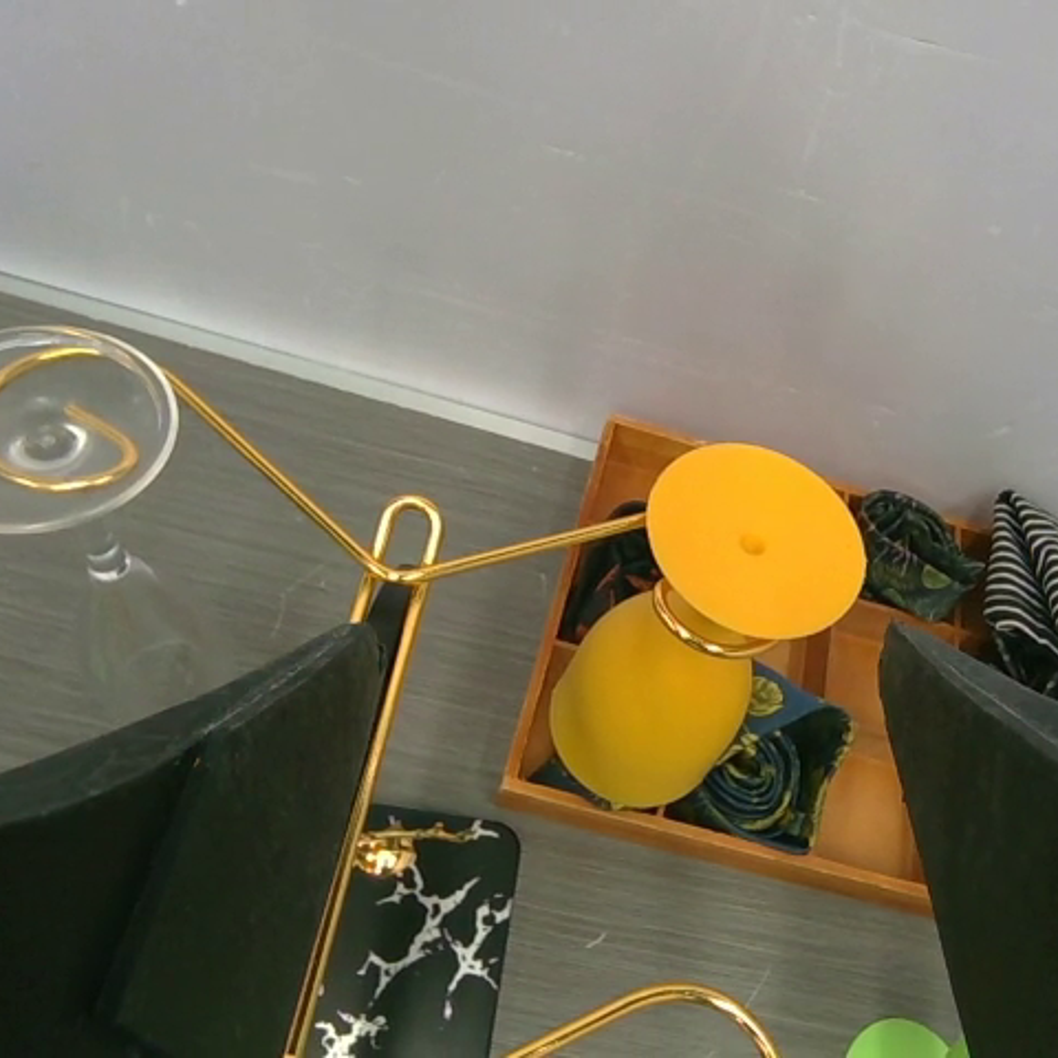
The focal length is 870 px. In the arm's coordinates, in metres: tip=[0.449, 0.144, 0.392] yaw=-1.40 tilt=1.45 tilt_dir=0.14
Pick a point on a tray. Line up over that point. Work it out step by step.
Tray: at (706, 847)
Where the gripper would land: (479, 942)
Offset right in the picture: about 0.116 m
Offset up in the picture: about 0.049 m
Picture right, in the arm's axes = (cos(yaw), sin(yaw)) = (cos(-1.40), sin(-1.40)) = (0.170, -0.985)
Picture up, in the arm's axes = (-sin(yaw), cos(yaw)) = (0.985, 0.170)
Move = offset right * picture right + offset up * picture up = 0.116 * (0.170, -0.985) + 0.049 * (0.985, 0.170) = (0.068, -0.106) m
New position = tip + move = (0.449, 0.144) + (0.068, -0.106) = (0.517, 0.038) m
Distance to move = sqrt(0.068^2 + (-0.106)^2) = 0.126 m
Lined up before the move (within 0.02 m)? 0.126 >= 0.02, so no
